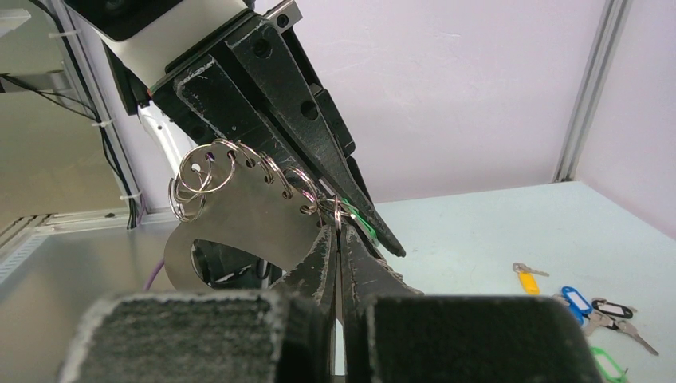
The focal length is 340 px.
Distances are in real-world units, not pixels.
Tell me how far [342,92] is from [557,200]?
0.517 metres

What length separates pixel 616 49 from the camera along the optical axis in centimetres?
68.5

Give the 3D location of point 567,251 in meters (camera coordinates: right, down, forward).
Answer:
(0.397, 0.103, 0.595)

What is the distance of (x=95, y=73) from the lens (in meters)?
0.609

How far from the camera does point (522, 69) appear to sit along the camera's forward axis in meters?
0.722

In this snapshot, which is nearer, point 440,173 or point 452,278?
point 452,278

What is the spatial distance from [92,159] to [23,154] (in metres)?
0.129

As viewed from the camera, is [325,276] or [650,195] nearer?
[325,276]

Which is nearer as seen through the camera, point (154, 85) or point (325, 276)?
point (325, 276)

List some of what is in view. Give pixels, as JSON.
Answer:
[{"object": "keyring", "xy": [248, 215]}]

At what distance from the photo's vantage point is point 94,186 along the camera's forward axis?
28.85 inches

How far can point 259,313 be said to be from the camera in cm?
3.3

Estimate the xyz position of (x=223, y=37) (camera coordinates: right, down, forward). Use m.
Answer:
(-0.049, -0.065, 0.144)

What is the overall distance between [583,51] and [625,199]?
0.322 meters

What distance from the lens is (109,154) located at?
677 mm

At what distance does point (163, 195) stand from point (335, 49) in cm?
48.5

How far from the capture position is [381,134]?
75.9 centimetres

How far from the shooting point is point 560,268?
1.838ft
